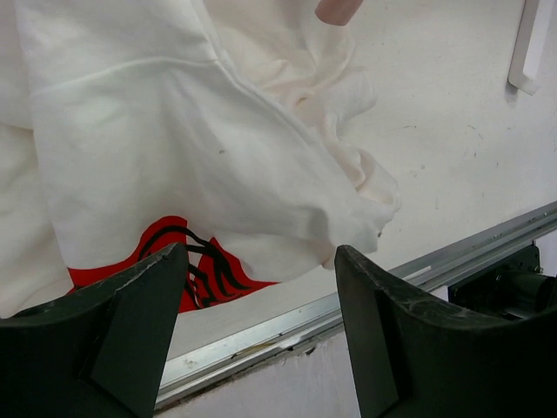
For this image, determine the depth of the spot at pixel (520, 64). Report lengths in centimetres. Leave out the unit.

45.3

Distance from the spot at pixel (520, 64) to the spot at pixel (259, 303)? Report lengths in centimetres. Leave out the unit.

46.5

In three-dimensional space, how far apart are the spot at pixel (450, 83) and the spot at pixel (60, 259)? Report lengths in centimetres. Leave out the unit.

45.3

